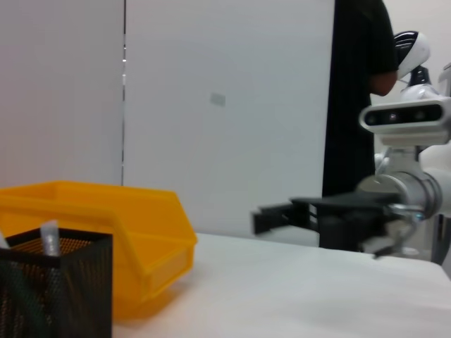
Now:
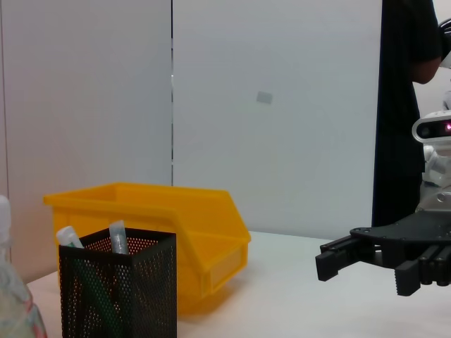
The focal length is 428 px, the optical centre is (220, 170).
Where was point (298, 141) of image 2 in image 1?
[249, 144]
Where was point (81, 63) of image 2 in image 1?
[23, 56]
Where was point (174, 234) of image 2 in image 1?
[111, 235]
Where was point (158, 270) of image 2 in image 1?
[92, 273]
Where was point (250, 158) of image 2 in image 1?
[202, 160]
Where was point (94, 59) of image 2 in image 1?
[38, 52]
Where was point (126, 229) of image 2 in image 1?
[60, 230]
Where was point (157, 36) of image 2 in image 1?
[108, 32]
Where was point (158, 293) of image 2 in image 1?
[90, 297]
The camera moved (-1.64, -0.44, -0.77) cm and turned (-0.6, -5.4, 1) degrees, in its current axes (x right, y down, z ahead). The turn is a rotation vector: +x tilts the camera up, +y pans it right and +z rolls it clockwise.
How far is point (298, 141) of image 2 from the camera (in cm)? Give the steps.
Same point in image 1: (249, 144)
Lens distortion: small
Corrected for the turn = (249, 144) rotated by (0.6, 5.4, -1) degrees = (289, 138)
Parallax in x = 289 - 298 = -9 px, too small to triangulate
Estimated depth ~ 81.2 cm
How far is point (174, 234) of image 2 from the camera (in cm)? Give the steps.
Same point in image 1: (111, 235)
Lens distortion: small
Corrected for the turn = (111, 235) rotated by (0.6, 5.4, -1) degrees = (154, 231)
Parallax in x = 154 - 174 = -20 px
Pixels from centre = 154 - 220 = -66 px
Depth = (focal length * move right - pixels from centre * move ahead) / parallax = (428 * (-1.64) - (-66) * (-0.77)) / (-20) = (-701.92 - 50.82) / (-20) = -752.74 / (-20) = 37.6 cm
